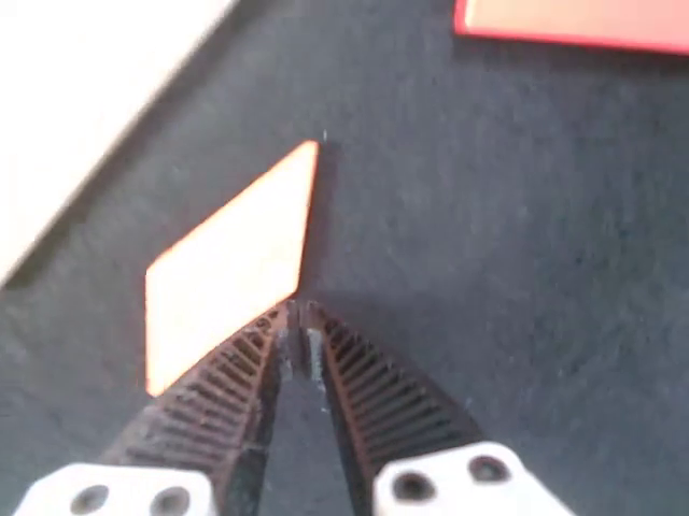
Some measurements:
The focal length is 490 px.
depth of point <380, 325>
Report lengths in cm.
It's 13 cm away.
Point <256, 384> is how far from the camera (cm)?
It's about 10 cm away.
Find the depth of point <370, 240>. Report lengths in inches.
I'd say 5 in.
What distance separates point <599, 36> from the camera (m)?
Roughly 0.11 m from the viewpoint.
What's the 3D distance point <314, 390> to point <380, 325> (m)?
Roughly 0.03 m.
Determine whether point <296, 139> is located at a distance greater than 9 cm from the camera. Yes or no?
Yes.
